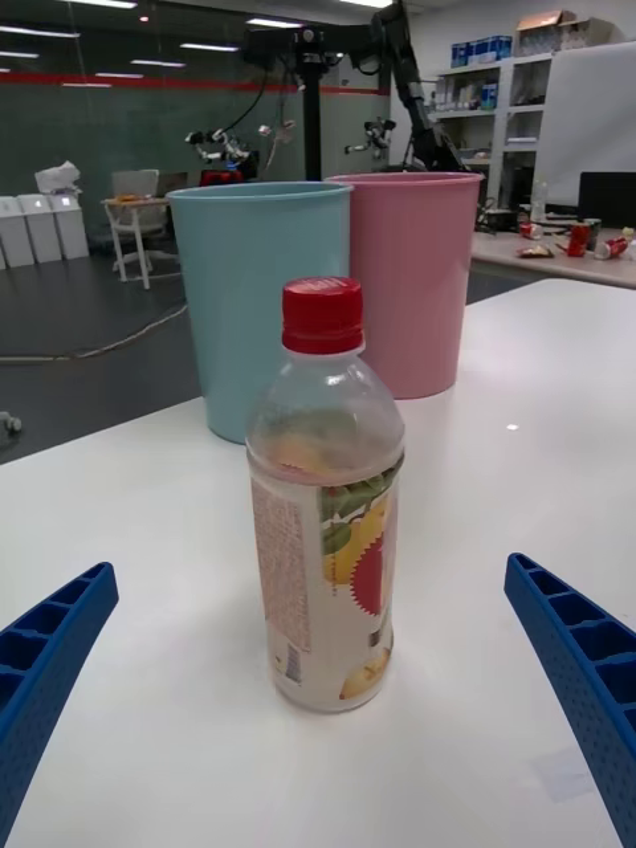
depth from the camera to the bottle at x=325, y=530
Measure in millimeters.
Approx. 210 millimeters.
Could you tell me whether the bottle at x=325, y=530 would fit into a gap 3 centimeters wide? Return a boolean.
False
